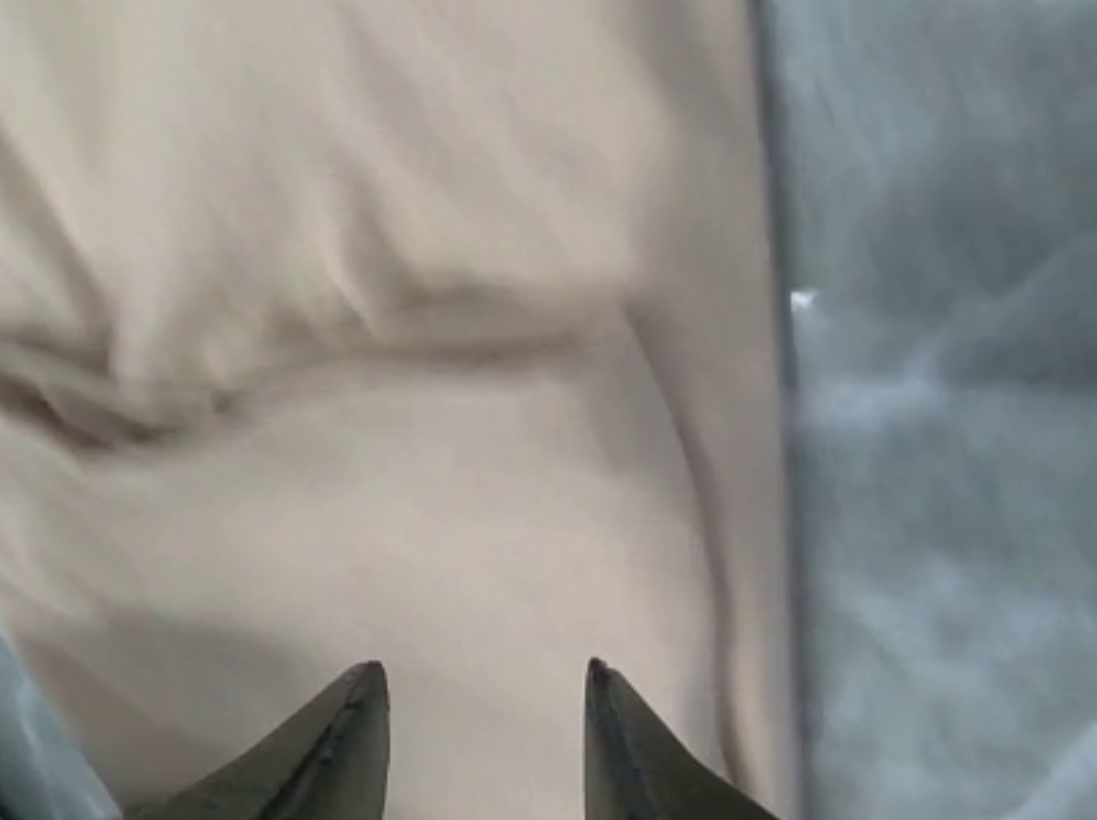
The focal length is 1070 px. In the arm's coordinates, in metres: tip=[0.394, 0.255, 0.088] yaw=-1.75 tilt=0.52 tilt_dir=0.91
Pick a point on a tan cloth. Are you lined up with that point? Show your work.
Tan cloth: at (310, 239)
Going straight down, the gripper lands at: (665, 453)
Offset right in the image ≈ -0.075 m
Offset up in the image ≈ 0.030 m
Image right, in the arm's axes = (cos(yaw), sin(yaw)) = (cos(-1.75), sin(-1.75)) = (-0.178, -0.984)
Image up, in the arm's axes = (-sin(yaw), cos(yaw)) = (0.984, -0.178)
Move = offset right * image right + offset up * image up = -0.075 * (-0.178, -0.984) + 0.030 * (0.984, -0.178) = (0.043, 0.068) m
Goal = tip + move = (0.394, 0.255) + (0.043, 0.068) = (0.437, 0.323) m
Distance to move = sqrt(0.043^2 + 0.068^2) = 0.080 m
Lined up (within 0.02 m)? 0.080 >= 0.02, so no
